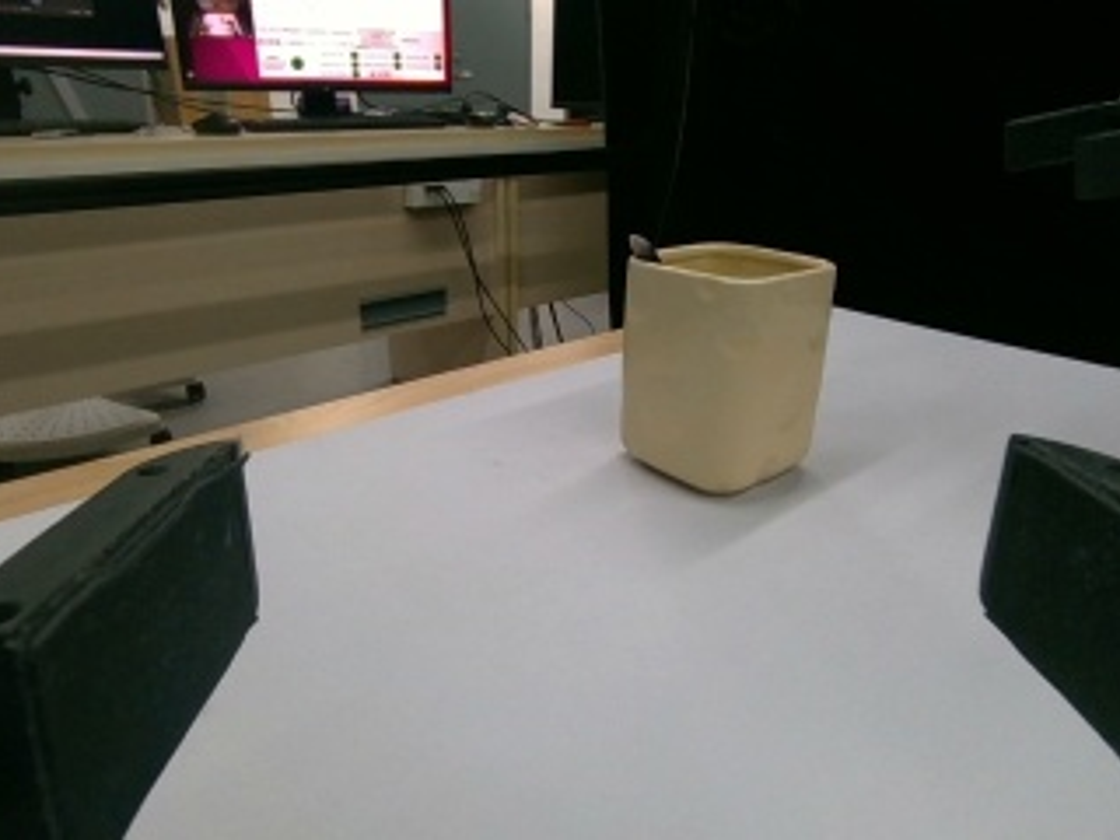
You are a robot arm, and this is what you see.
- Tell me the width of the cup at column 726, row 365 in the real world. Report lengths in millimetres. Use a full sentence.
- Measured across, the cup at column 726, row 365 comes to 100 millimetres.
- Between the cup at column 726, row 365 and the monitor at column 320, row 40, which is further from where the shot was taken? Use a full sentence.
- When the monitor at column 320, row 40 and the cup at column 726, row 365 are compared by camera distance, the farther is the monitor.
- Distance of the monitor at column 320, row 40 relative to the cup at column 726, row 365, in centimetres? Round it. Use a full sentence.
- A string stretched from the cup at column 726, row 365 to the monitor at column 320, row 40 would measure 168 centimetres.
